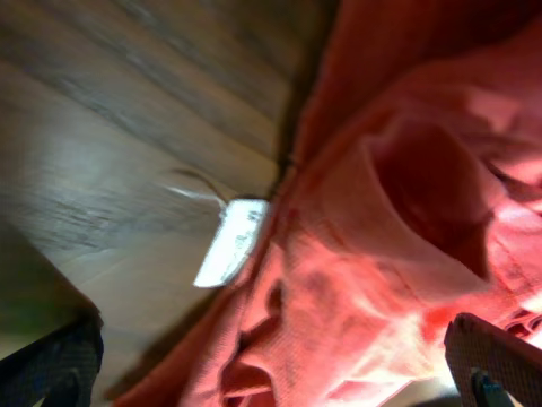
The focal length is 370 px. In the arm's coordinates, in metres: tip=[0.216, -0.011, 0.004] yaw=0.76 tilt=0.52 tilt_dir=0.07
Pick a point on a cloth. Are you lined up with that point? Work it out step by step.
Cloth: pixel (460, 91)
Where the gripper would land: (270, 334)
Offset right in the image ≈ 0.038 m
Offset up in the image ≈ 0.059 m
Image right, in the arm's axes = (cos(yaw), sin(yaw)) = (cos(0.76), sin(0.76)) = (0.725, 0.689)
Image up, in the arm's axes = (-sin(yaw), cos(yaw)) = (-0.689, 0.725)
Move = offset right × image right + offset up × image up = 0.038 × (0.725, 0.689) + 0.059 × (-0.689, 0.725) = (-0.013, 0.069) m
Goal = tip + move = (0.216, -0.011) + (-0.013, 0.069) = (0.203, 0.058) m
Length of the move = √((-0.013)² + 0.069²) = 0.070 m
Lined up (within 0.02 m)? 0.070 ≥ 0.02, so no
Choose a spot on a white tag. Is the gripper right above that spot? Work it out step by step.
White tag: pixel (237, 233)
Where the gripper would land: (270, 334)
Offset right in the image ≈ 0.000 m
Offset up in the image ≈ 0.018 m
Image right, in the arm's axes = (cos(yaw), sin(yaw)) = (cos(0.76), sin(0.76)) = (0.725, 0.689)
Image up, in the arm's axes = (-sin(yaw), cos(yaw)) = (-0.689, 0.725)
Move = offset right × image right + offset up × image up = 0.000 × (0.725, 0.689) + 0.018 × (-0.689, 0.725) = (-0.012, 0.013) m
Goal = tip + move = (0.216, -0.011) + (-0.012, 0.013) = (0.204, 0.002) m
Length of the move = √((-0.012)² + 0.013²) = 0.018 m
Lined up (within 0.02 m)? 0.018 < 0.02, so yes
